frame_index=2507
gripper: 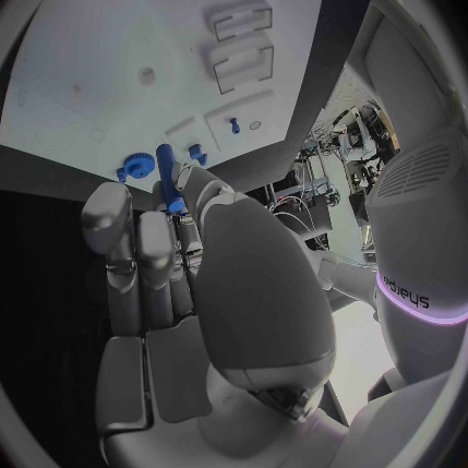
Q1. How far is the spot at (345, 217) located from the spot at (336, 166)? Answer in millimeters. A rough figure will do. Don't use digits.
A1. nine hundred twenty-four millimetres

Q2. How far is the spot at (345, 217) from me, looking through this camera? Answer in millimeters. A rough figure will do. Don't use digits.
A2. two thousand seven hundred eighty-six millimetres

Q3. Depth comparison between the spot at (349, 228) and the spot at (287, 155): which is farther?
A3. the spot at (349, 228)

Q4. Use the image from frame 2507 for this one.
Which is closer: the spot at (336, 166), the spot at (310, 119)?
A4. the spot at (310, 119)

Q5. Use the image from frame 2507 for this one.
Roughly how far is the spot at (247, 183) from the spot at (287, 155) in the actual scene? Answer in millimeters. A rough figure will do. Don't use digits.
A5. two hundred nine millimetres

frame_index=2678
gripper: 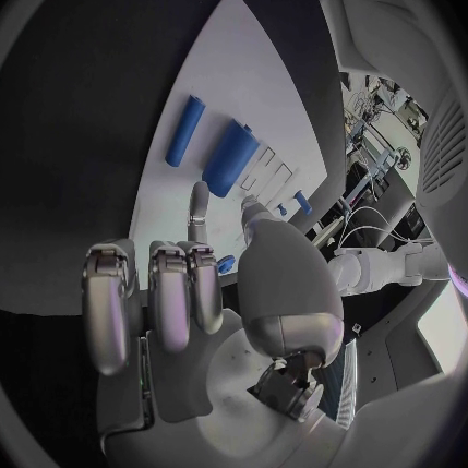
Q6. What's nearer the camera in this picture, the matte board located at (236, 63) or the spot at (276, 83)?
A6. the matte board located at (236, 63)

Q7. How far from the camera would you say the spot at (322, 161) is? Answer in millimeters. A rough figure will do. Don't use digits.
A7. two hundred seventy-five millimetres

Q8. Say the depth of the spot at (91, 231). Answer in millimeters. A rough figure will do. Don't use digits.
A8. one hundred twenty-one millimetres

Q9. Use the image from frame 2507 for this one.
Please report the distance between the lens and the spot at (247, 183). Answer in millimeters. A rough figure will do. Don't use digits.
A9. six hundred eight millimetres

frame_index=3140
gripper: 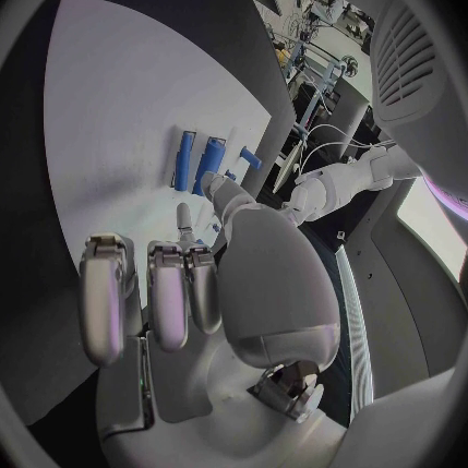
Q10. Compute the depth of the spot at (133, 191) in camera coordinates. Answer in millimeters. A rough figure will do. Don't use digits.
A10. one hundred twenty-two millimetres

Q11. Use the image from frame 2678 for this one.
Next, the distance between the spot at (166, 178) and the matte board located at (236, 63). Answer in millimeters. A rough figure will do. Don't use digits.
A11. one hundred eight millimetres

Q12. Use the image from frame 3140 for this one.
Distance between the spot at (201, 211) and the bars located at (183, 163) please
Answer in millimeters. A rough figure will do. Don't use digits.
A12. one hundred fifty-one millimetres

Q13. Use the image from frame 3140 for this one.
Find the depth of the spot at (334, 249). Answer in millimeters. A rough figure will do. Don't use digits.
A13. two thousand six hundred sixty millimetres

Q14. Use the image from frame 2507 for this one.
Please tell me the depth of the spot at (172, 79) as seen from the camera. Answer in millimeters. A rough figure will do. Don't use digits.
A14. one hundred sixteen millimetres

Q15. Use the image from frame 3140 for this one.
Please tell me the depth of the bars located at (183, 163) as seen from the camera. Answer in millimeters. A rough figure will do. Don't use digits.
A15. one hundred thirty-six millimetres

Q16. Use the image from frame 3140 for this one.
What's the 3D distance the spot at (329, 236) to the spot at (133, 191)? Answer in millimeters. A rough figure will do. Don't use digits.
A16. three thousand two hundred thirty-eight millimetres

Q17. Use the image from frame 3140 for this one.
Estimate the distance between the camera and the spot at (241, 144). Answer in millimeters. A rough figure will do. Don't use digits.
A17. two hundred sixty-three millimetres

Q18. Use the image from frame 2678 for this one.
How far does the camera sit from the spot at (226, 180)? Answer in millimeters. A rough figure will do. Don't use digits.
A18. one hundred thirty-six millimetres

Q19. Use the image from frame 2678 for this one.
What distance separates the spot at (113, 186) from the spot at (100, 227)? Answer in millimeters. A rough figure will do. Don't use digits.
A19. fifty-six millimetres

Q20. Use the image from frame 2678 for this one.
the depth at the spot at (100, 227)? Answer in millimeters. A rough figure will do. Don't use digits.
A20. one hundred twenty-nine millimetres

